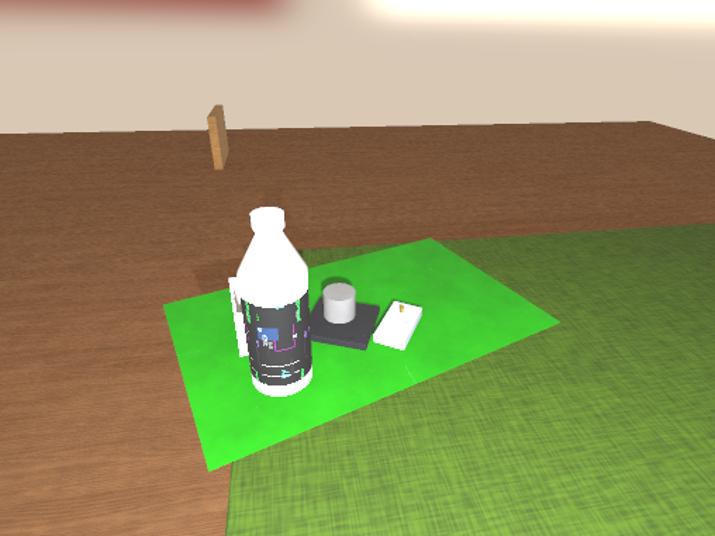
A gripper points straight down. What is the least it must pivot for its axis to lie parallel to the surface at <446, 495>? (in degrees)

90°

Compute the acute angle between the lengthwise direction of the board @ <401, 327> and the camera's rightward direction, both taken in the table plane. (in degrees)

67°

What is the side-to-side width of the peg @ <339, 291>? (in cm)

4 centimetres

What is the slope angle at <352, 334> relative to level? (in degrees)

1°

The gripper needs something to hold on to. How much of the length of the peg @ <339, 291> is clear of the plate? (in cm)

4 centimetres

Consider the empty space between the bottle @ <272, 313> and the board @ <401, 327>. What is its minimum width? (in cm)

8 centimetres

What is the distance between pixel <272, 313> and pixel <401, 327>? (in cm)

20 centimetres

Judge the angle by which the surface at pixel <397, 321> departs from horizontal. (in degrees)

1°

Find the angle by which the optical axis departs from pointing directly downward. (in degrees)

60°

